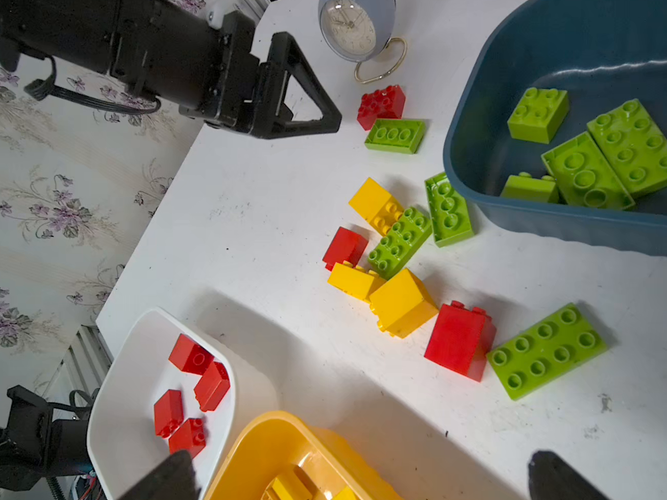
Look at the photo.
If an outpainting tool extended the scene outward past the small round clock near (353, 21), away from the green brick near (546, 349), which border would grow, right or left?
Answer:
Left
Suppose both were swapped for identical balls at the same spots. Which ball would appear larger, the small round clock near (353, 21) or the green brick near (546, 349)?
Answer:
The green brick
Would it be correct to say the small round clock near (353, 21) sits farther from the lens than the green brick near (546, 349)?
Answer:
Yes
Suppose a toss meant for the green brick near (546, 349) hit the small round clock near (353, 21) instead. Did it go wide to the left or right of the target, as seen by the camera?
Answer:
Left
